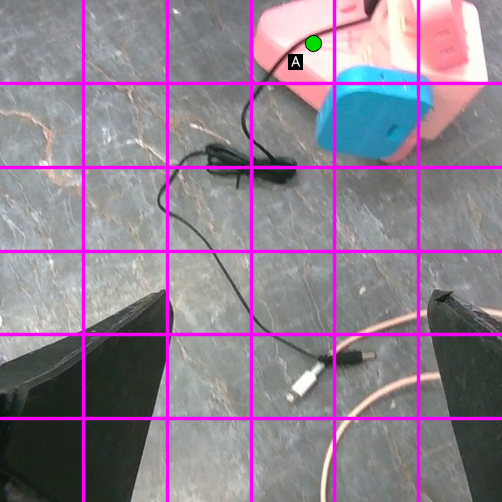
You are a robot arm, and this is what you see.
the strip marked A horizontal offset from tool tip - right: 0.008 meters
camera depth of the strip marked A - 0.308 meters
